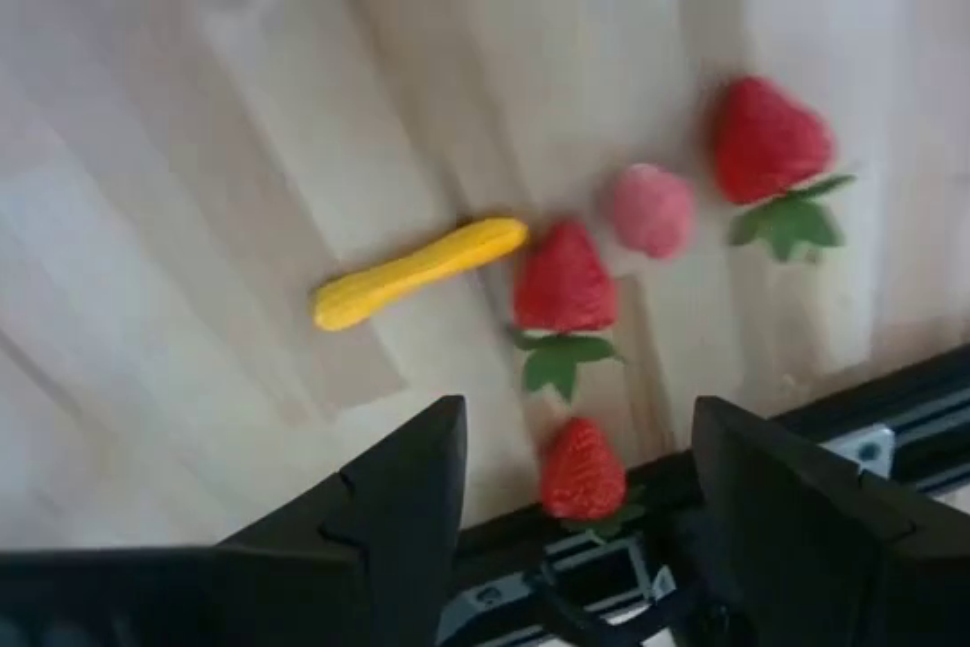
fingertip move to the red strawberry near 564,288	Left 0.4 centimeters, up 0.6 centimeters, forward 6.5 centimeters.
